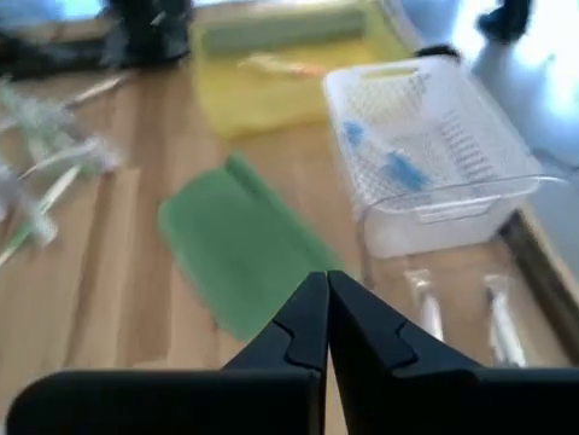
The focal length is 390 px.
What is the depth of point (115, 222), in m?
0.406
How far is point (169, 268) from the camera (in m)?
0.370
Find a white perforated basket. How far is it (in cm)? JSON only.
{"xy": [425, 110], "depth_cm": 45.3}
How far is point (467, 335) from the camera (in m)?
0.318
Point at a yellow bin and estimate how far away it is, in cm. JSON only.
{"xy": [328, 36], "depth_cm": 58.0}
